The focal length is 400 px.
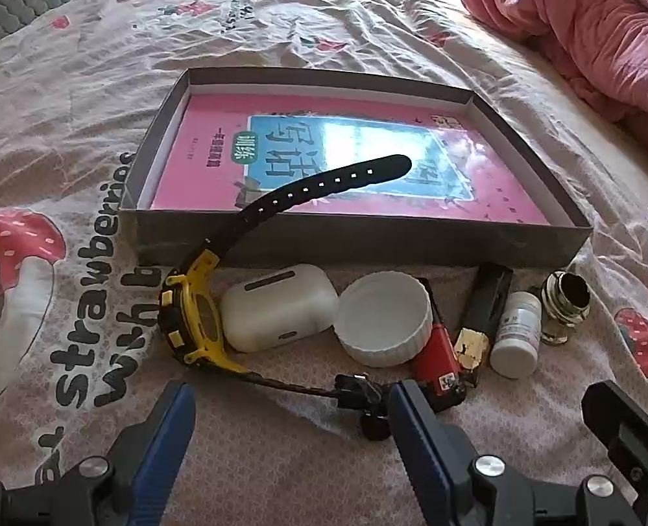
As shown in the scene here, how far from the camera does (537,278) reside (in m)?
0.250

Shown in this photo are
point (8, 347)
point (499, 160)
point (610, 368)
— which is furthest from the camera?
point (499, 160)

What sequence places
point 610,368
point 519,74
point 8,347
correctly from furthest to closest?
point 519,74, point 610,368, point 8,347

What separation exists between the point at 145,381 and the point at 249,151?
0.630 ft

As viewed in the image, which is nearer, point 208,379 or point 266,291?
point 208,379

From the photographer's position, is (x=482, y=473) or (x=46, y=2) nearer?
(x=482, y=473)

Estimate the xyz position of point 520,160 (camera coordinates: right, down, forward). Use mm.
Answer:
(177, -94, 320)

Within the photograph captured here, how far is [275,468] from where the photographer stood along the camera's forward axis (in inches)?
5.88

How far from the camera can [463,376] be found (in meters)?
0.179

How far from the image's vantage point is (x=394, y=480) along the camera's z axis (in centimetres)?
15.4

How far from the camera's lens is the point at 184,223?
0.196 m

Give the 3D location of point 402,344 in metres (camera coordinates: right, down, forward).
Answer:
(0.037, 0.038, 0.181)

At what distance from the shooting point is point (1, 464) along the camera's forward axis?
0.121m

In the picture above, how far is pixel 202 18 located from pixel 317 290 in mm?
566

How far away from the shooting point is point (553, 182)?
10.99 inches

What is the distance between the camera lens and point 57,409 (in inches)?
5.57

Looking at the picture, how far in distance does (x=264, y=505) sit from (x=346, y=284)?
126 mm

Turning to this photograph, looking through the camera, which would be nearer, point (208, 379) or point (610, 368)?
point (208, 379)

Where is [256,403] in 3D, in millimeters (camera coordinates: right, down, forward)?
(-30, 63, 168)

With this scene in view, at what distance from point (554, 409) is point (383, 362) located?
10.3cm

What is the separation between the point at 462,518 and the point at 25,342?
0.197m

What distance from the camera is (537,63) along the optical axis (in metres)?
0.746

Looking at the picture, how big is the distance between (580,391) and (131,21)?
0.736 meters
